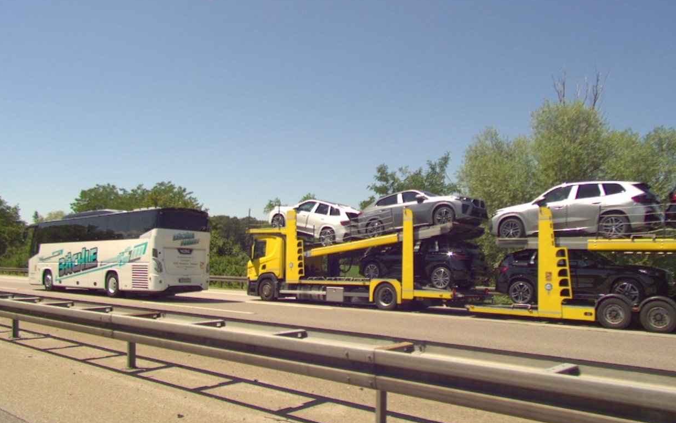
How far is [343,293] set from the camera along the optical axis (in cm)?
1941

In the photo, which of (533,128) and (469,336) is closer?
(469,336)

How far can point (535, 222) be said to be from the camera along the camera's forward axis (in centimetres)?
1735

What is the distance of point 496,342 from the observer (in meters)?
10.7

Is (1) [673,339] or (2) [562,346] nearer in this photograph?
(2) [562,346]

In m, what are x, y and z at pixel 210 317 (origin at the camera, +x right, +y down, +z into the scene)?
(-3.40, 2.75, 14.37)

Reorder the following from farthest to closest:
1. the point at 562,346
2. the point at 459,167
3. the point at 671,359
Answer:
1. the point at 459,167
2. the point at 562,346
3. the point at 671,359

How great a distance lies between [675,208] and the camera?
13652 millimetres

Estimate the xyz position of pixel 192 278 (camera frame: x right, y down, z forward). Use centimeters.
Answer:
(-484, 219, 1801)

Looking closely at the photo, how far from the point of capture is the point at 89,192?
197 ft

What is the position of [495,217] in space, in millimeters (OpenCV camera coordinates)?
(4648, 187, 16458)

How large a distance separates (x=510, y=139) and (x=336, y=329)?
2298 centimetres

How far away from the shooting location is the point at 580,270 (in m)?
14.8

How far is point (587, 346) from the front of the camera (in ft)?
33.2

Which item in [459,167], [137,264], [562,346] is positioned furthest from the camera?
[459,167]

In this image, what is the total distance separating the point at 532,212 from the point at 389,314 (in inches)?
202

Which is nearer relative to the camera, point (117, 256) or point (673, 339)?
point (673, 339)

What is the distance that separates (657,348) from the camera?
10250 mm

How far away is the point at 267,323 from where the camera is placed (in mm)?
13136

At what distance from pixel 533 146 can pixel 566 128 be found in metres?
4.68

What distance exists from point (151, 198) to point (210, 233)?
30.3 meters

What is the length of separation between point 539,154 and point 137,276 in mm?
19411

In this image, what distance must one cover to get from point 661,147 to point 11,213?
73586mm
